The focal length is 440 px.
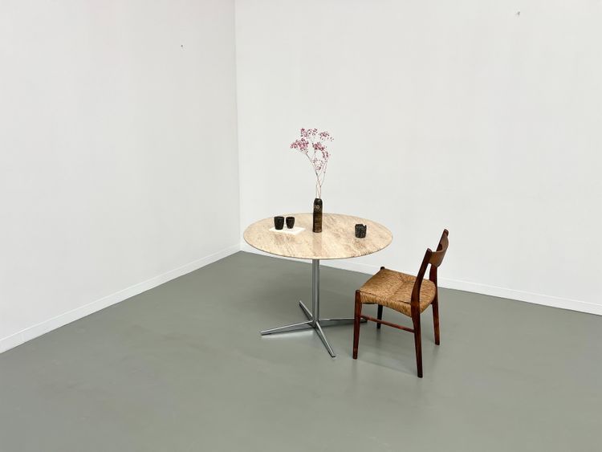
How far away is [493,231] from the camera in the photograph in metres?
3.86

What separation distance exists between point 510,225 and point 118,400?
3.25 meters

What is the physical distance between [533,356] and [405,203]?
173cm

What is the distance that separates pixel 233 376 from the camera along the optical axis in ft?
8.88

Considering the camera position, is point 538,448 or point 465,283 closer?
point 538,448

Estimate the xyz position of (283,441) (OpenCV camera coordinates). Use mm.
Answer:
(-84, 1053, 2170)

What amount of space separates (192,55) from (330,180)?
1792 millimetres

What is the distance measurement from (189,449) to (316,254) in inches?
48.4

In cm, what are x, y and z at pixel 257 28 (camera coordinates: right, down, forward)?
(-45, -205, 460)

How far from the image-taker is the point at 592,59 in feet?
10.8

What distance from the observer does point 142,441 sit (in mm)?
2160

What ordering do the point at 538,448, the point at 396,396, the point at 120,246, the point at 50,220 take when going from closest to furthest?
the point at 538,448 < the point at 396,396 < the point at 50,220 < the point at 120,246

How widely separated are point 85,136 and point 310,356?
2325mm

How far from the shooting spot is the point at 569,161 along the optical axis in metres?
3.50

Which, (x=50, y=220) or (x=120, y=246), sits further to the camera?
(x=120, y=246)

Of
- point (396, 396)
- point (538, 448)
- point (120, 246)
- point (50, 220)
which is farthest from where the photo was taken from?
point (120, 246)

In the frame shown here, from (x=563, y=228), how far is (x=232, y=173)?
10.7ft

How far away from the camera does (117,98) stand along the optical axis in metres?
3.57

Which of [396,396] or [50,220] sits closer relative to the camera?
[396,396]

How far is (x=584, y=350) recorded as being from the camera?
119 inches

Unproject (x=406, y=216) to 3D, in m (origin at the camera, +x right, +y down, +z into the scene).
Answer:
(1.00, -0.09, 4.20)

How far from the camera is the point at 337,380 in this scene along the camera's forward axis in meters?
2.67

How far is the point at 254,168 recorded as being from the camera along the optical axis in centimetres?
493
